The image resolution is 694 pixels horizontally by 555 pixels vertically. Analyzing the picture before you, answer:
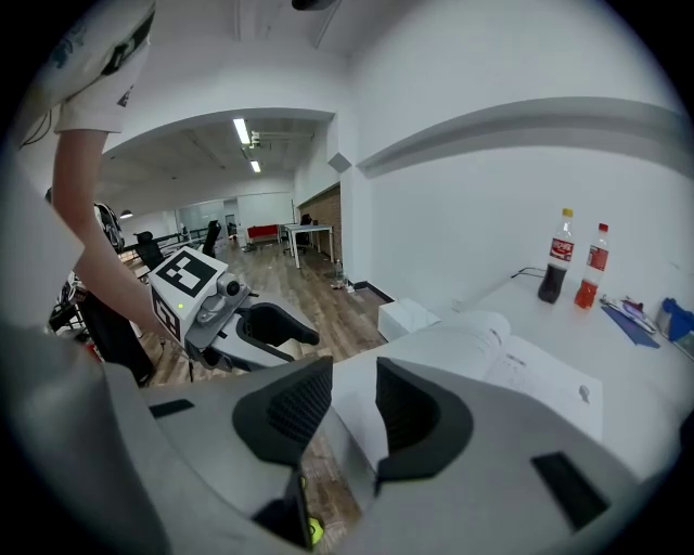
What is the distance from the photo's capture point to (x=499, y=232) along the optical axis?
0.66 metres

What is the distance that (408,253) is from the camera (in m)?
1.37

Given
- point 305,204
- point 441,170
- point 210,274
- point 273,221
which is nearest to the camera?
point 210,274

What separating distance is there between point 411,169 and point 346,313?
1.44 metres

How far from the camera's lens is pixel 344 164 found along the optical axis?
65.36 inches

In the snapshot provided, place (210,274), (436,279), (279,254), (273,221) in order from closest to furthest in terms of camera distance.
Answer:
1. (210,274)
2. (436,279)
3. (279,254)
4. (273,221)

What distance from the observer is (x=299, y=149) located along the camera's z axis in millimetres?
3950

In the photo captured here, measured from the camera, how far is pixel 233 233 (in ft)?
18.04

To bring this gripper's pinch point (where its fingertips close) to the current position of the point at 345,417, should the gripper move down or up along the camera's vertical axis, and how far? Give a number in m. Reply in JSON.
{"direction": "down", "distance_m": 0.075}

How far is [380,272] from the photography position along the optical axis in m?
1.86

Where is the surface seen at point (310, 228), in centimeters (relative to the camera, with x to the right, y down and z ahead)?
(-72.1, -91.1, 294.3)

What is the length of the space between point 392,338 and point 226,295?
47.11 inches

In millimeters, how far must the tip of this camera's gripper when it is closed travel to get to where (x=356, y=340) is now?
1269

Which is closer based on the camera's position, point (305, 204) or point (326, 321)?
point (326, 321)

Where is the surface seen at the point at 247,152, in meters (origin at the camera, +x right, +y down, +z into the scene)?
(-2.606, -3.206, 3.208)

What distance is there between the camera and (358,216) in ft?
5.97

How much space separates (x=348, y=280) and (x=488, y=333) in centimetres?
208.1

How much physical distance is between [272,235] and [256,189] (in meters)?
1.82

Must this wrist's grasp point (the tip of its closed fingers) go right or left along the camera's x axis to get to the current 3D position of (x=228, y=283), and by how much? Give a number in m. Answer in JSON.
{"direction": "left", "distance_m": 0.126}

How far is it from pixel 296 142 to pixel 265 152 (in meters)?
1.40

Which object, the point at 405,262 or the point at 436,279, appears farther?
the point at 405,262

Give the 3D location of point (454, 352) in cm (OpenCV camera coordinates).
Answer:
(12.4, 9.0, 16.4)

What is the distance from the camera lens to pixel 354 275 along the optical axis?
6.894 feet

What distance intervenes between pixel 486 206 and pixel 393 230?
0.87 m

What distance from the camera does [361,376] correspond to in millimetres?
163

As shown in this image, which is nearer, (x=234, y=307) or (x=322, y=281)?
(x=234, y=307)

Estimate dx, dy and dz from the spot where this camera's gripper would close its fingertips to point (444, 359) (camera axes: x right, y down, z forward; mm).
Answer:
(113, 40, 52)
